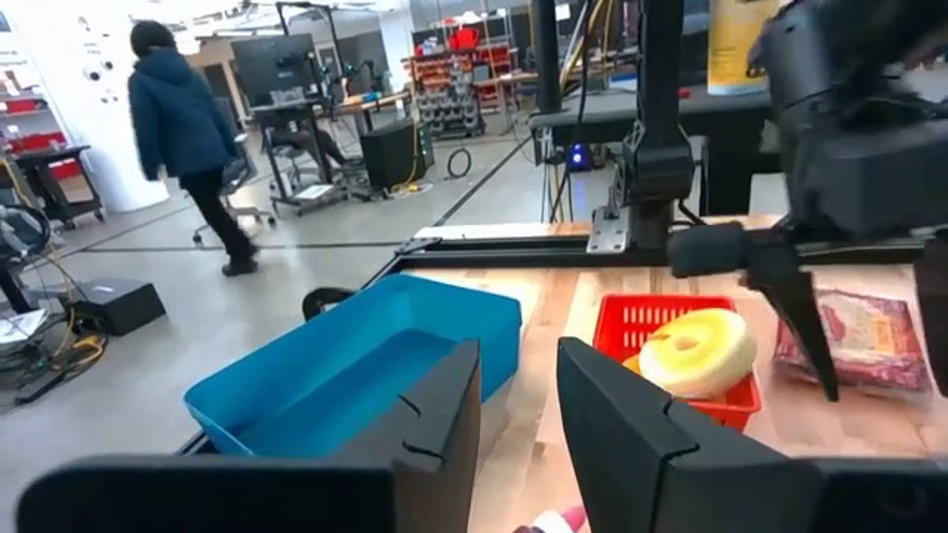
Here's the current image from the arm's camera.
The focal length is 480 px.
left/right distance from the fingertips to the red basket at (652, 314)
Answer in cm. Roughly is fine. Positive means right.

+15

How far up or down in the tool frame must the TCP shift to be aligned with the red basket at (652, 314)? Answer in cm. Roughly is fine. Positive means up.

-14

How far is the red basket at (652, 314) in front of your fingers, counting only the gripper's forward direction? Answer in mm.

310

